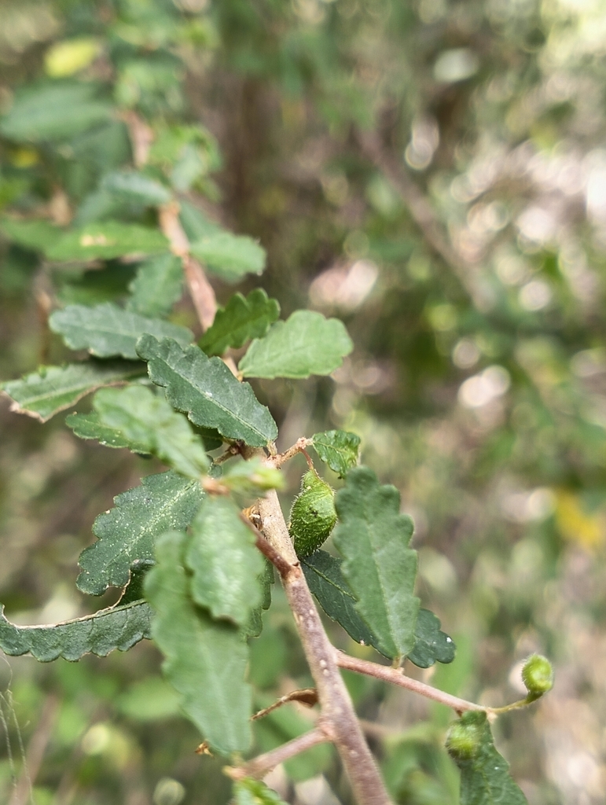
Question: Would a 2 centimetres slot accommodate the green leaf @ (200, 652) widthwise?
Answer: yes

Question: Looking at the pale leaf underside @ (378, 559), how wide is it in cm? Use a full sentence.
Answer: The physical width of the pale leaf underside @ (378, 559) comes out to 0.9 centimetres.

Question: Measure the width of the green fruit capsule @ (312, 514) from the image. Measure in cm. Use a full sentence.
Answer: Width-wise, the green fruit capsule @ (312, 514) comes in at 0.6 centimetres.

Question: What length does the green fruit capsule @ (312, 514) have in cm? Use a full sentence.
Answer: The length of the green fruit capsule @ (312, 514) is about 1.1 centimetres.

